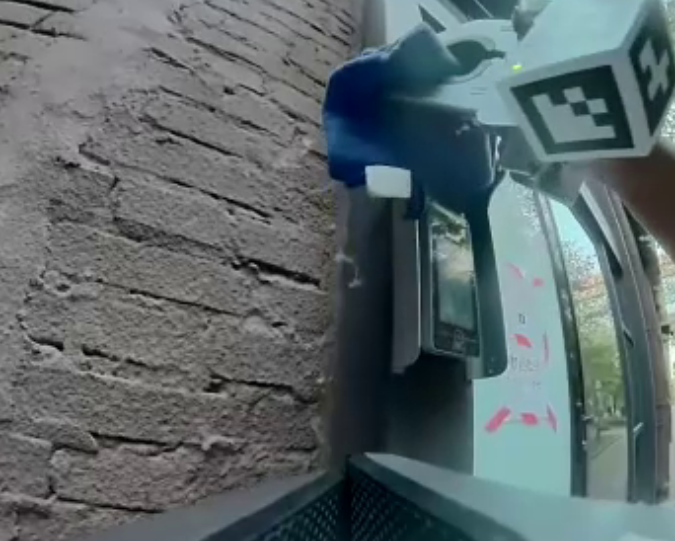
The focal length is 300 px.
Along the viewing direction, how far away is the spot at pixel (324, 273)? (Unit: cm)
38.3cm
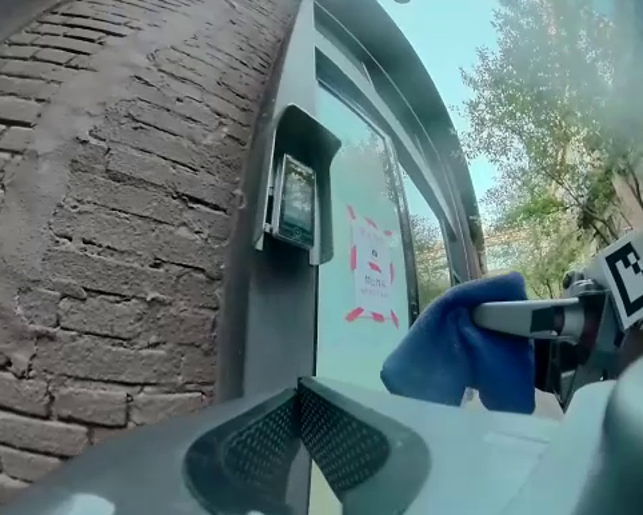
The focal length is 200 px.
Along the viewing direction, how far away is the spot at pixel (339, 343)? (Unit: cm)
60.9cm
